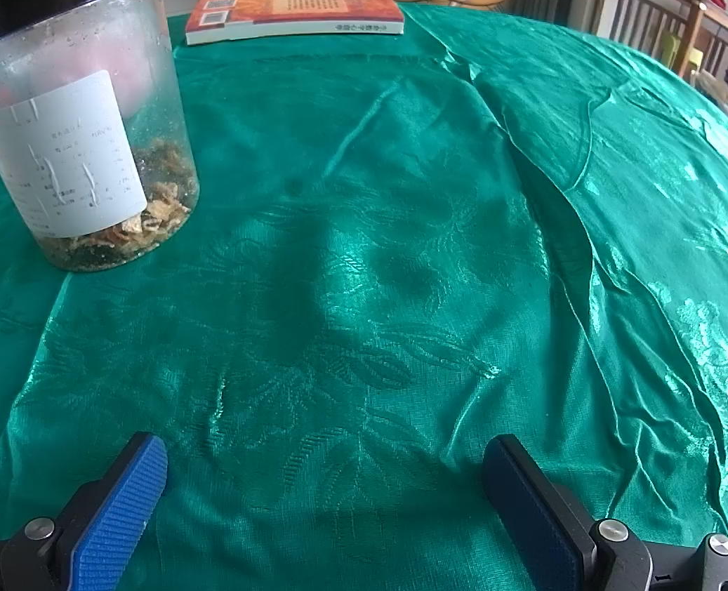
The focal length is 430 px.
[request] Depth-wise, the orange book seen at 298,11 or the jar seen at 80,130: which comes first?
[reply] the jar
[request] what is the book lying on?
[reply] the book is lying on a green cloth.
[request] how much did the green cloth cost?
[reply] can't tell from the photo.
[request] Camera-wise, the point at 535,271 or the point at 314,523, which is closer?
[reply] the point at 314,523
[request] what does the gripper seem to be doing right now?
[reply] it's open and empty over the cloth, maybe about to reach for something, but the exact task isn't clear.
